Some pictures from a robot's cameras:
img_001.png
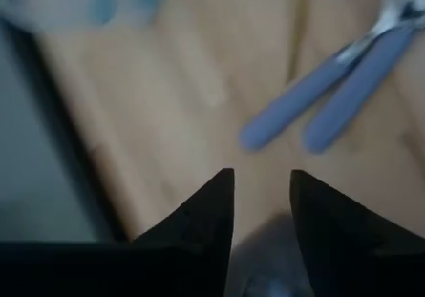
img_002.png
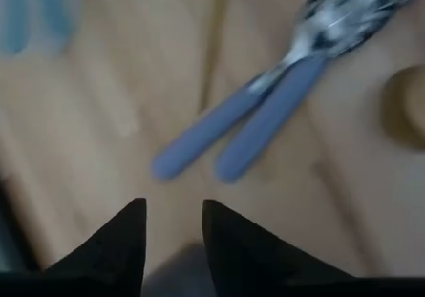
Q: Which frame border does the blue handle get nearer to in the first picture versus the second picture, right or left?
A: right
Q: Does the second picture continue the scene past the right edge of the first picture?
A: yes
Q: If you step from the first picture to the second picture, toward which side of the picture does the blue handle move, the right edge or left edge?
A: left edge
